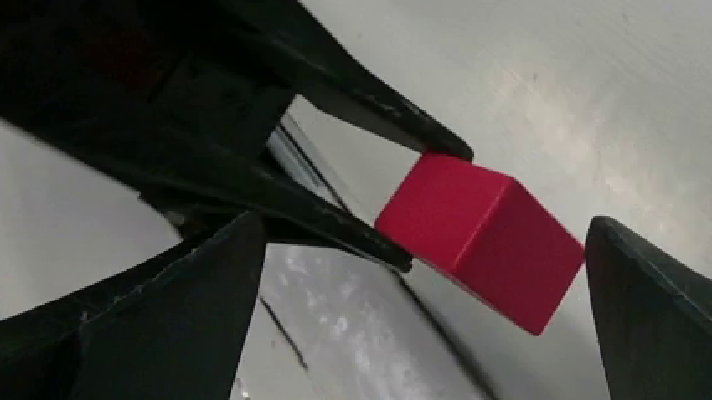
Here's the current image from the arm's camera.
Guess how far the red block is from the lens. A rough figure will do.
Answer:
~18 centimeters
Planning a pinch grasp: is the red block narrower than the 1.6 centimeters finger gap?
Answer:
no
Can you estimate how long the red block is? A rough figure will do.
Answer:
~6 centimeters
